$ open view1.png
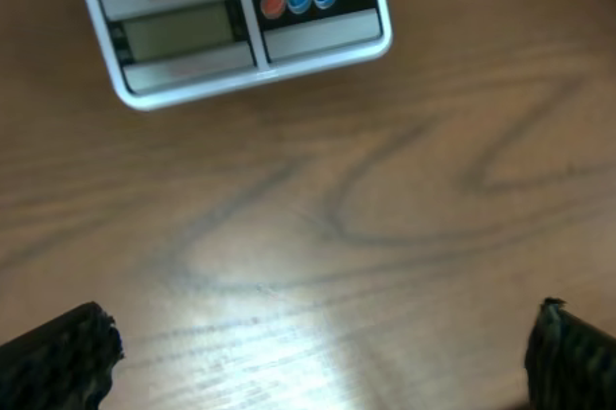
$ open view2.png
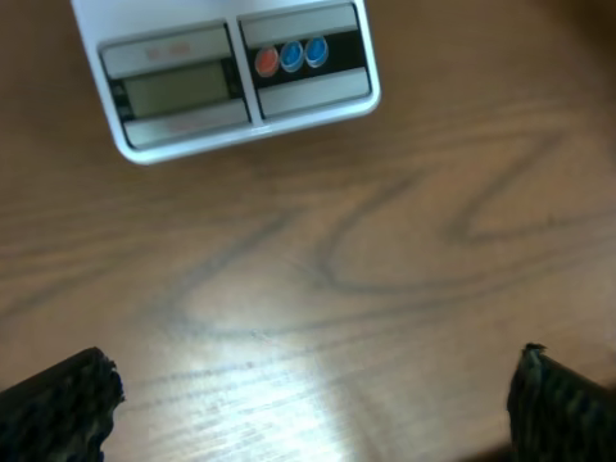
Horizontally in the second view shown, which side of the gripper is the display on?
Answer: Left
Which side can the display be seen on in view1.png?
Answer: Left
